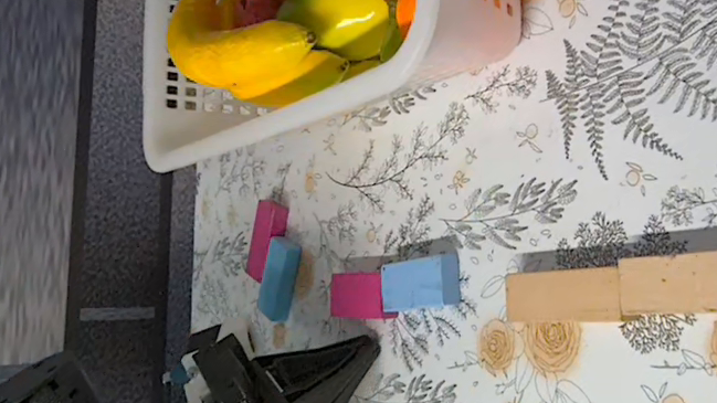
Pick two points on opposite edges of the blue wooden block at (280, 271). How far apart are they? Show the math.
Physical size ≈ 6.3 cm
Edge pixels: (272, 321), (286, 239)
Apparent size = √((286 - 272)² + (321 - 239)²) = 83 px
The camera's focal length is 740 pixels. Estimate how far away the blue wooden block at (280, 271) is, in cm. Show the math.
Distance = focal length × physical size / apparent size = 740 × 6.3 / 83 = 56.2 cm
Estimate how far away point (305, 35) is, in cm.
45.2
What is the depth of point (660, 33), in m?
0.365
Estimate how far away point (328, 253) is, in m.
0.566
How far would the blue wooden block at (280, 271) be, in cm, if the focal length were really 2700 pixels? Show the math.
Distance = focal length × physical size / apparent size = 2700 × 6.3 / 83 = 204.9 cm
